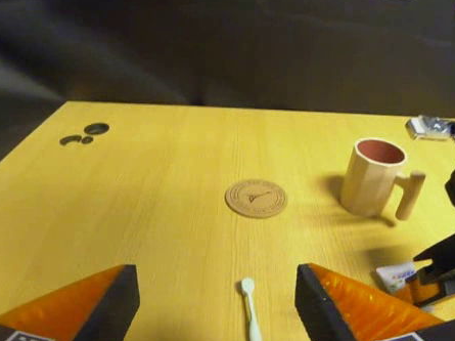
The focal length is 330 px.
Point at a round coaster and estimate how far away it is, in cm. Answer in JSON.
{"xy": [256, 197], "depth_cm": 46.5}
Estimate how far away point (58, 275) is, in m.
0.30
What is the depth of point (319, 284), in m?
0.12
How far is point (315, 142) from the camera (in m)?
0.63
